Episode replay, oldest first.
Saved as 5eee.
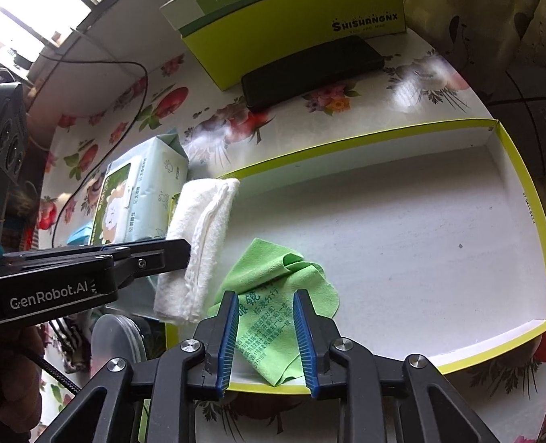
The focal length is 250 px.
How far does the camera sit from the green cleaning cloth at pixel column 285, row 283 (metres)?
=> 0.157 metres
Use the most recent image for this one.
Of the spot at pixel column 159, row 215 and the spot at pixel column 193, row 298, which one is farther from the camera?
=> the spot at pixel column 159, row 215
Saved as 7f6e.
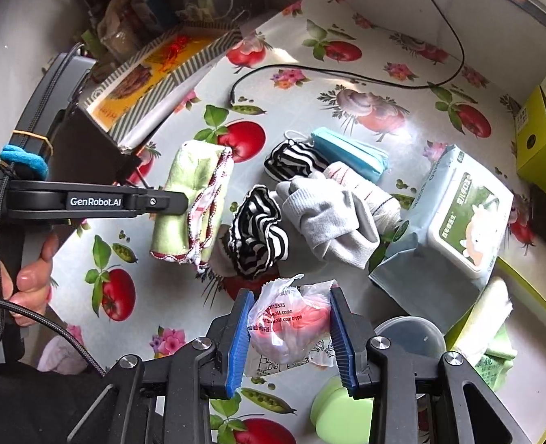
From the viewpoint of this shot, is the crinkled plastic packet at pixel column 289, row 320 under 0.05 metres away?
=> nope
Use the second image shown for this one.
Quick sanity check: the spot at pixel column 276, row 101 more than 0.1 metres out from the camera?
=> yep
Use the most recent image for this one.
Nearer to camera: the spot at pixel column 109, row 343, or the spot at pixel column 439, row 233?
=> the spot at pixel column 439, row 233
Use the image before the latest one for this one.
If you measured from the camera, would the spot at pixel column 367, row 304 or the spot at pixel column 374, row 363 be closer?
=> the spot at pixel column 374, row 363
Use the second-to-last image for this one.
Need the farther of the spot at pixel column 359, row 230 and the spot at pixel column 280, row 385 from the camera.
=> the spot at pixel column 359, row 230
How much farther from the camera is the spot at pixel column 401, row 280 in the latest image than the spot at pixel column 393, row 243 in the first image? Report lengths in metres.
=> 0.033 metres
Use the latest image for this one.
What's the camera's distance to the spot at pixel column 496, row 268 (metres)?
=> 0.179 metres
